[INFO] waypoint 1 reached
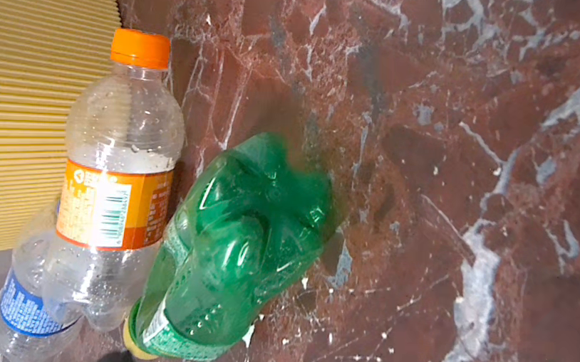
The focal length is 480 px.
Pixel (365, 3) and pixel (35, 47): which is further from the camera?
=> Pixel (35, 47) sits farther back.
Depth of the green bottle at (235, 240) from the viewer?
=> I'd estimate 0.178 metres.
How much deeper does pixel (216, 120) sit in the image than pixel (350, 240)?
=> Around 0.081 metres, I think.
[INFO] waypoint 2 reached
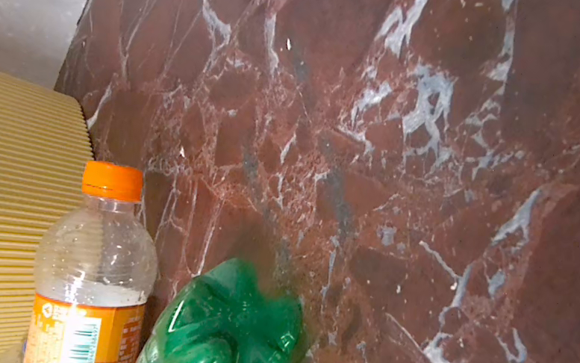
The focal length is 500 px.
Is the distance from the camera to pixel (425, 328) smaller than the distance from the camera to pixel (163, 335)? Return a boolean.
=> true
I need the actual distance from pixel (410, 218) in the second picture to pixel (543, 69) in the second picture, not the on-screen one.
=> I get 0.065 metres.
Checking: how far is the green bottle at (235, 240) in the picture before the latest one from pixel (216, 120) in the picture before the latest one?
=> They're about 0.119 metres apart.
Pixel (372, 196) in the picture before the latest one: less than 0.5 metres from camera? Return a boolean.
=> true
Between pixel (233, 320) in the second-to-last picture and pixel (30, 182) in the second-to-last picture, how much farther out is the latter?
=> Around 0.152 metres deeper.
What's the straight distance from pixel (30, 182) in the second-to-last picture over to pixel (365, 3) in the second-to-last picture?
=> Looks like 0.274 metres.
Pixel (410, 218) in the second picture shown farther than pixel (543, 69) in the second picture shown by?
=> 0.030 metres farther.
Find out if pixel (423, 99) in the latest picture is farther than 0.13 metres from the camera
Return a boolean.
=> true
